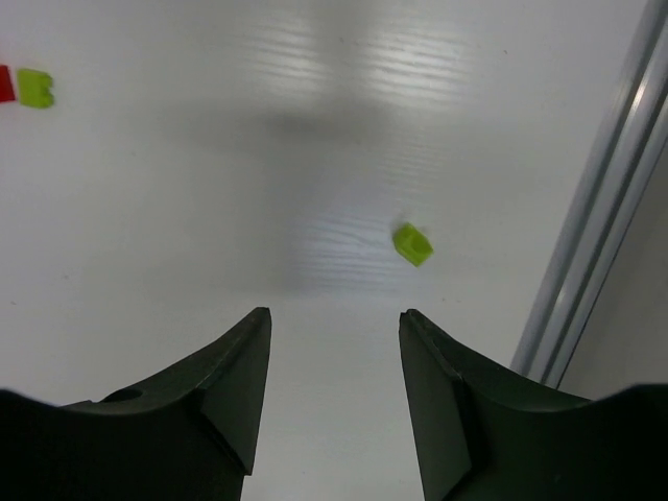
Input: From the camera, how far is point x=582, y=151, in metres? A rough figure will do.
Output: 0.21 m
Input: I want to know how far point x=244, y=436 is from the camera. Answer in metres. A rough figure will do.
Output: 0.11 m
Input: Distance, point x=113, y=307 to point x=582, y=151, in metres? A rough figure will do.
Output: 0.28 m
